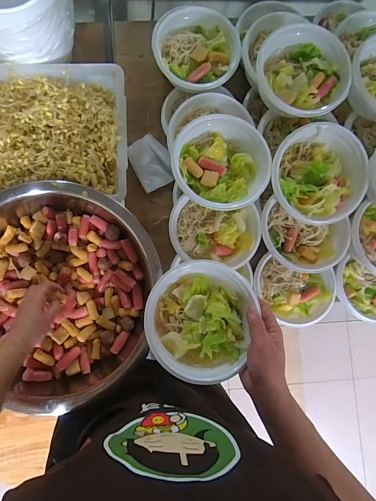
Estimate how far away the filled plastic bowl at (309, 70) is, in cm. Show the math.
Edges: (255, 71), (351, 71)
True size ~ 16.6 cm
Apparent size = 351 - 255 = 96 px
Focal length ~ 300 px
Distance from the camera = focal length * true size / apparent size = 300 * 16.6 / 96 = 51.9 cm
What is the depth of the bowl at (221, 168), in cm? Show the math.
Edges: (170, 162), (271, 162)
True size ~ 17.0 cm
Apparent size = 271 - 170 = 101 px
Distance from the camera = focal length * true size / apparent size = 300 * 17.0 / 101 = 50.5 cm
